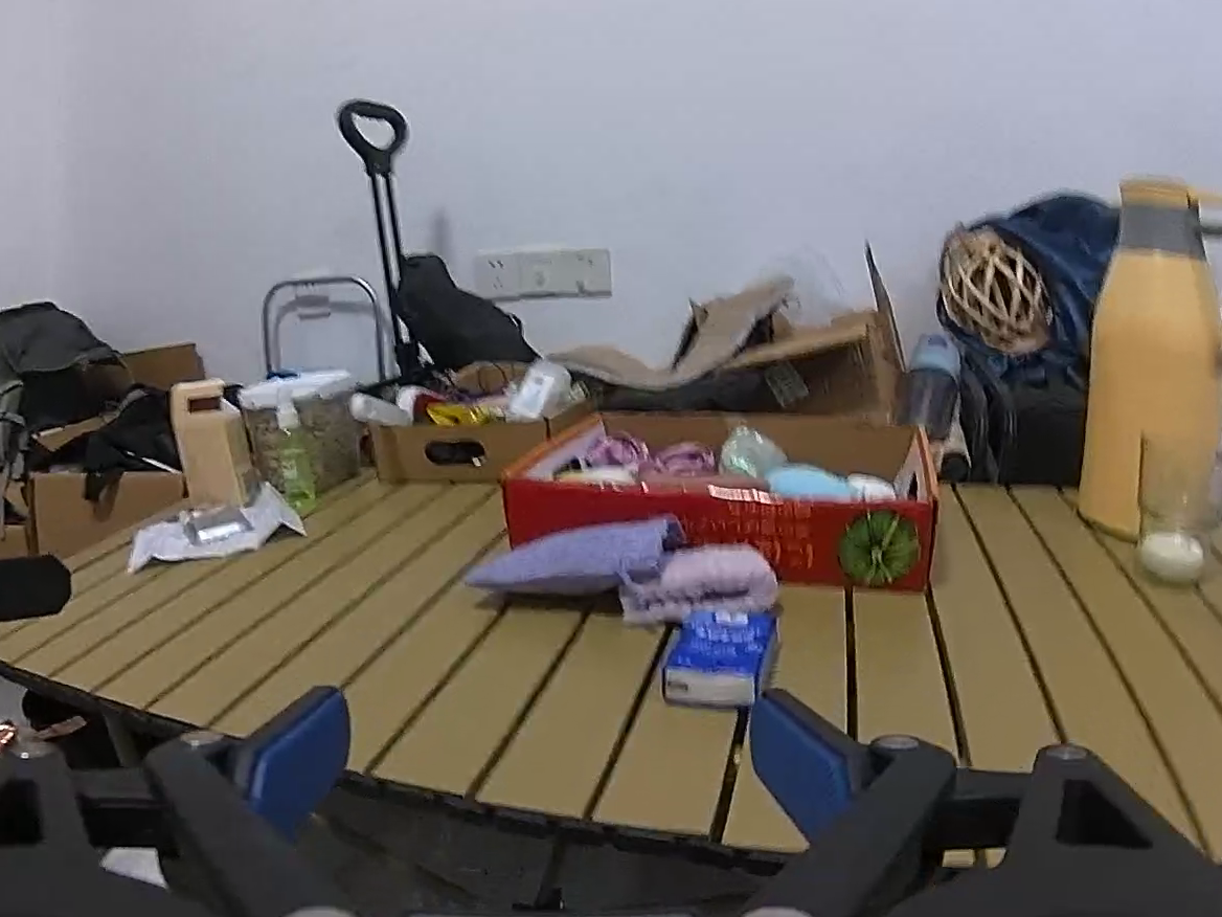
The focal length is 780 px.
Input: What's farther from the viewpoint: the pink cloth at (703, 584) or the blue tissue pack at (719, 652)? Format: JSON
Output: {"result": "pink cloth"}
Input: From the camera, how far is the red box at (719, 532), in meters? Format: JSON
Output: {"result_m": 0.538}
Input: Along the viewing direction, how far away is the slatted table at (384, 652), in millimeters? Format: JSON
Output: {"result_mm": 491}
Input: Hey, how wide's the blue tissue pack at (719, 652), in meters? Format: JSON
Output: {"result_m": 0.060}
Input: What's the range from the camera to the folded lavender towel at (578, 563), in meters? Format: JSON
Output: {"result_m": 0.504}
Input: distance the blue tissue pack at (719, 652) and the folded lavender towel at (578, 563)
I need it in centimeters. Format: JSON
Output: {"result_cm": 12.6}
